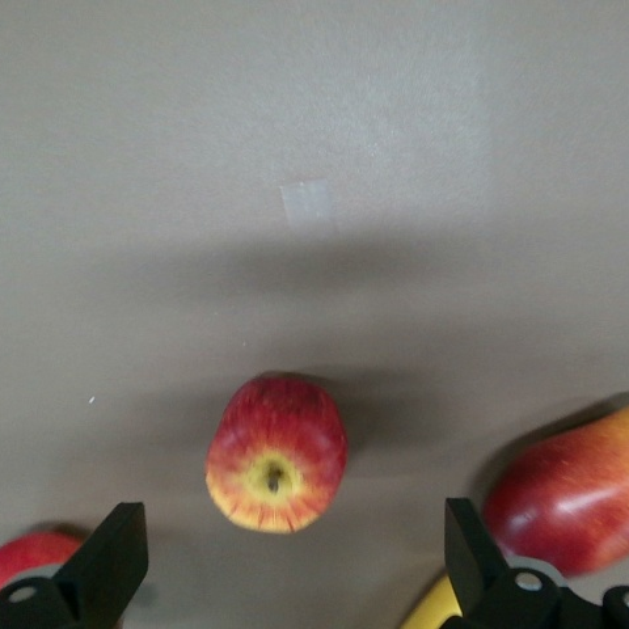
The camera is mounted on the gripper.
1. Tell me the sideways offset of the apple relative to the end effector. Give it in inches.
left by 0.5 inches
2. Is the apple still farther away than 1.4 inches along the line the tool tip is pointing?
yes
